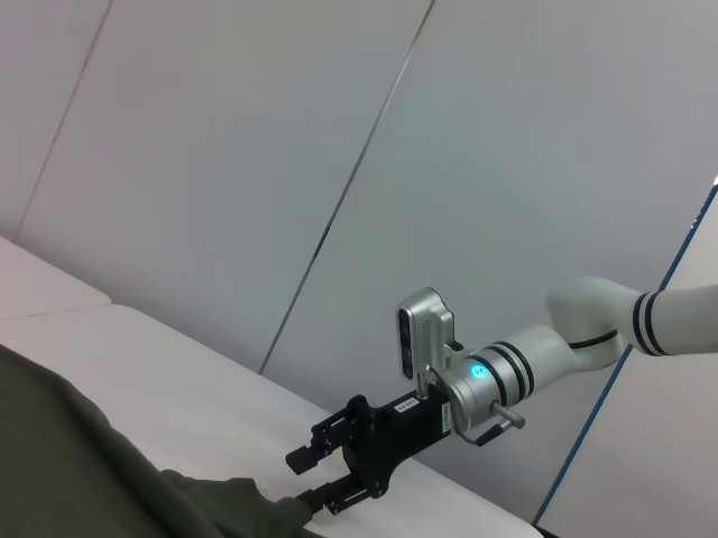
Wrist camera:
**Question:** What's the range from the camera to the grey panelled wall seen at (279, 167) (inches)? Roughly is fine.
**Answer:** 33 inches

**Question:** What's the range from the camera to the spot at (236, 230) (inches)? Roughly is fine.
**Answer:** 34 inches

**Question:** What's the range from the camera to the spot at (334, 141) (inches)? Roughly is fine.
**Answer:** 33 inches

**Question:** What's the range from the camera to the spot at (147, 408) (inches)? Roughly is fine.
**Answer:** 24 inches

**Question:** What's the range from the camera to the spot at (162, 145) (inches)? Roughly is fine.
**Answer:** 34 inches

**Question:** What's the range from the camera to the spot at (35, 390) (inches)? Roughly is fine.
**Answer:** 21 inches

